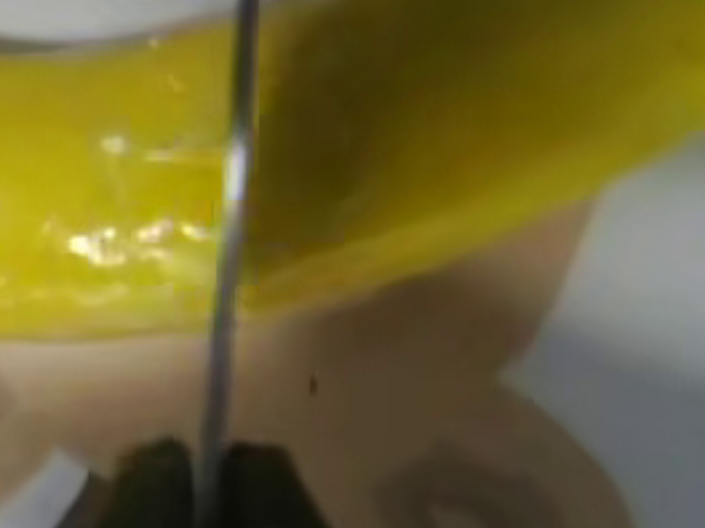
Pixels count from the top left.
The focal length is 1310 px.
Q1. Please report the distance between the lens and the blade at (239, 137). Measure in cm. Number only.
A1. 14.0

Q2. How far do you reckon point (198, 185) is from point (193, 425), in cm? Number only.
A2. 4.7

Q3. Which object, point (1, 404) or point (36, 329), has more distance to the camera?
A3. point (1, 404)

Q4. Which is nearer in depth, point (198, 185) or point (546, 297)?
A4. point (198, 185)

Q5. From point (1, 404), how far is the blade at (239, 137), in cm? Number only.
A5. 6.0

